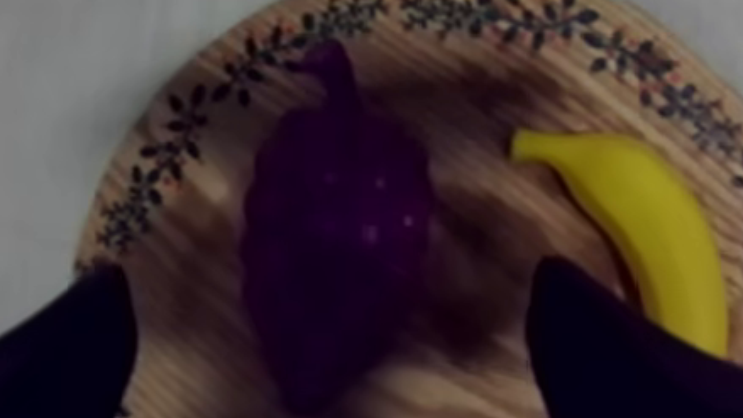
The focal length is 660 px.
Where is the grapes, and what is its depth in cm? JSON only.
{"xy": [337, 234], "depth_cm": 20.5}
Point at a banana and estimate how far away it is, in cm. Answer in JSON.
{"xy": [652, 234], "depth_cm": 21.2}
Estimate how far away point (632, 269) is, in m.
0.220
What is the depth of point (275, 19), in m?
0.268
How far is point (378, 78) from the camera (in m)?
0.260
